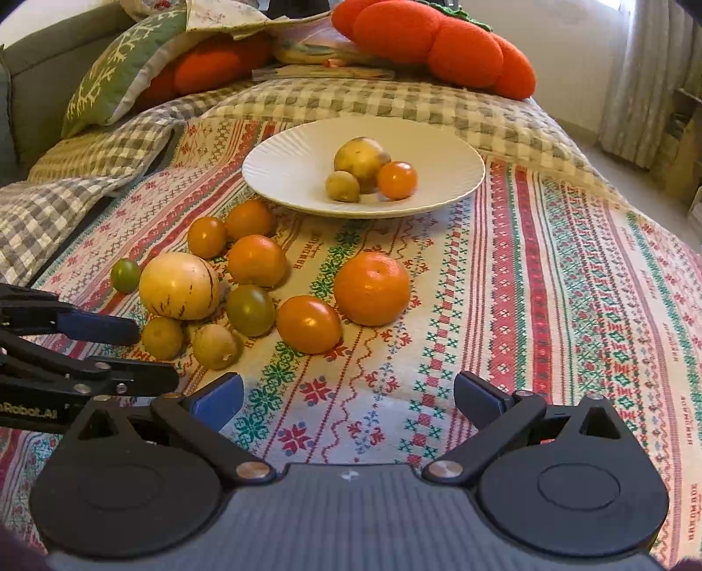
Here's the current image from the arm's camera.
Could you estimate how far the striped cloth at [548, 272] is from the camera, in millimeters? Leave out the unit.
230
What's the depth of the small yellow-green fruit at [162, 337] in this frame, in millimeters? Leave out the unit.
172
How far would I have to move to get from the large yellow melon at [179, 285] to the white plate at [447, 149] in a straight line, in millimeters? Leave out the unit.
271
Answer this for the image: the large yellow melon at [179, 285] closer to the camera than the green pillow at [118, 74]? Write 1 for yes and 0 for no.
1
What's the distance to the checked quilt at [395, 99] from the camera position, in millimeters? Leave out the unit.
352
